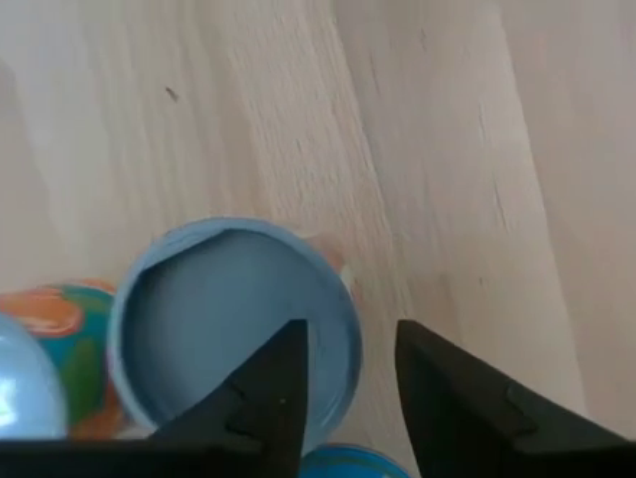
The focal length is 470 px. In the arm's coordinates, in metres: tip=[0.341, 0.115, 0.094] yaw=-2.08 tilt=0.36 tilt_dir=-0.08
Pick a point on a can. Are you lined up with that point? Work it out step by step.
Can: at (231, 276)
Where the gripper would land: (359, 337)
Offset right in the image ≈ -0.031 m
Offset up in the image ≈ 0.013 m
Image right, in the arm's axes = (cos(yaw), sin(yaw)) = (cos(-2.08), sin(-2.08)) = (-0.487, -0.873)
Image up, in the arm's axes = (-sin(yaw), cos(yaw)) = (0.873, -0.487)
Move = offset right × image right + offset up × image up = -0.031 × (-0.487, -0.873) + 0.013 × (0.873, -0.487) = (0.026, 0.021) m
New position = tip + move = (0.341, 0.115) + (0.026, 0.021) = (0.367, 0.136) m
Distance to move = √(0.026² + 0.021²) = 0.033 m
Lined up (within 0.02 m)? 0.033 ≥ 0.02, so no
